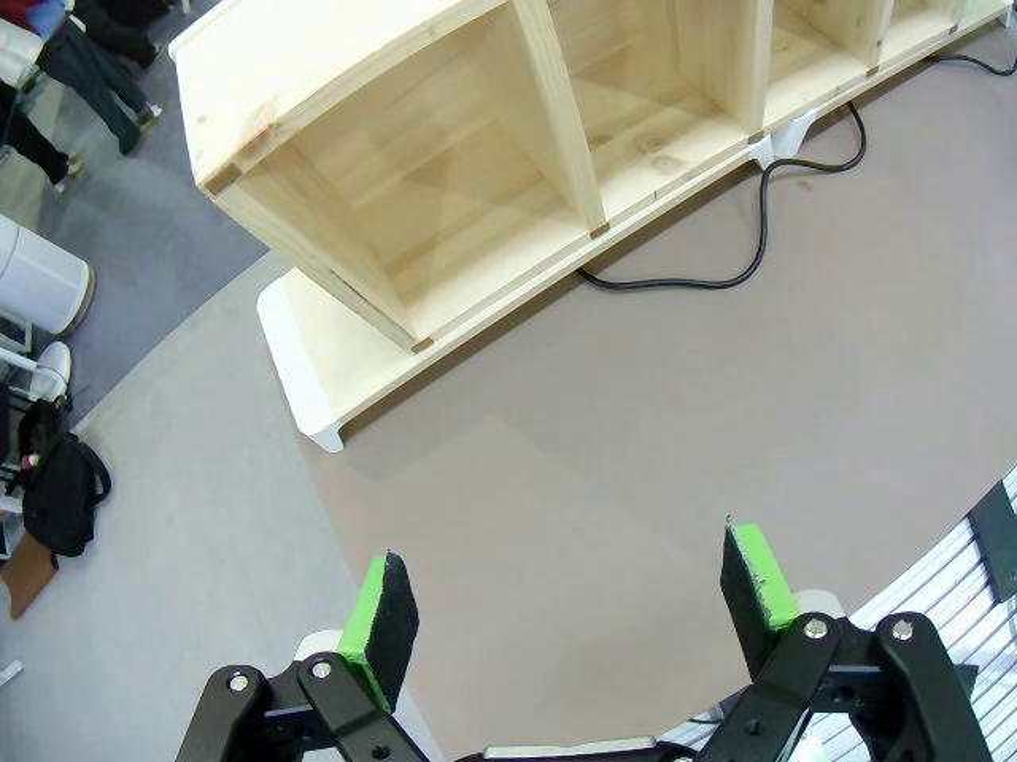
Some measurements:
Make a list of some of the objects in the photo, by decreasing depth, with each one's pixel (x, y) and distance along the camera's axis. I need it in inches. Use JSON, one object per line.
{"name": "white bin", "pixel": [42, 283], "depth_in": 71.8}
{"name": "black backpack", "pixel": [62, 494], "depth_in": 65.5}
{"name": "wooden shelf", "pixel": [445, 199], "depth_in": 21.4}
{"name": "wooden shelf", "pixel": [649, 129], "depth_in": 19.9}
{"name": "wooden shelf", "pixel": [808, 67], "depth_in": 18.9}

